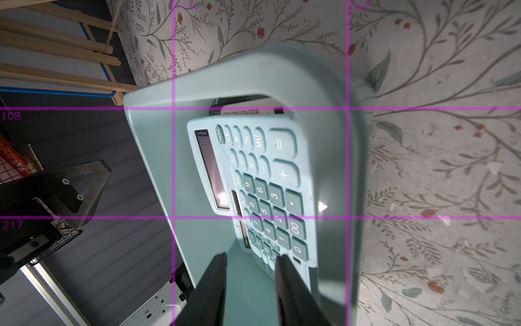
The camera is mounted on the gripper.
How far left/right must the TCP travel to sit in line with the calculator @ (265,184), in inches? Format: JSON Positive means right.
{"right_in": 0.4}
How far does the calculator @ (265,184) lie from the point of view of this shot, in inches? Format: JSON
{"estimate_in": 6.3}
